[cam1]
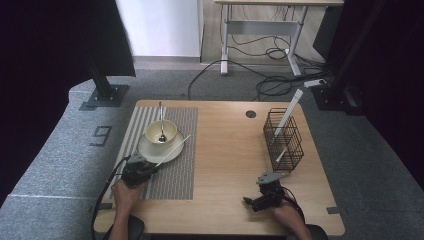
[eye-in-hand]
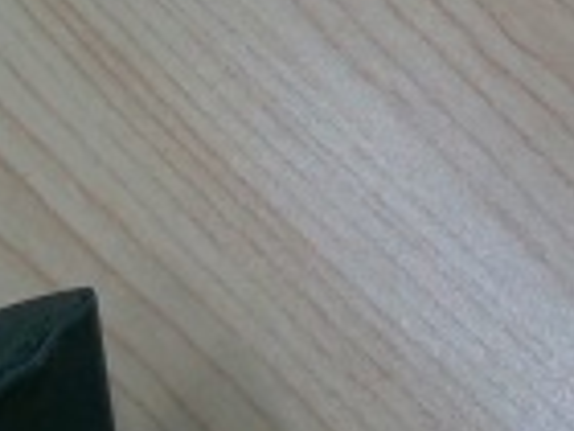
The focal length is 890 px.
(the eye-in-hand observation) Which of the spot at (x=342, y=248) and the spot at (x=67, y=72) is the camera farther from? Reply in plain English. the spot at (x=67, y=72)
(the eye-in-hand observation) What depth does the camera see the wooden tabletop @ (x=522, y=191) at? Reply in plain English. The wooden tabletop @ (x=522, y=191) sits about 10.9 cm away.
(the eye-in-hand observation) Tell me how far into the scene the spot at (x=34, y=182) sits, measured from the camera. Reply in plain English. Depth: 12.2 cm.
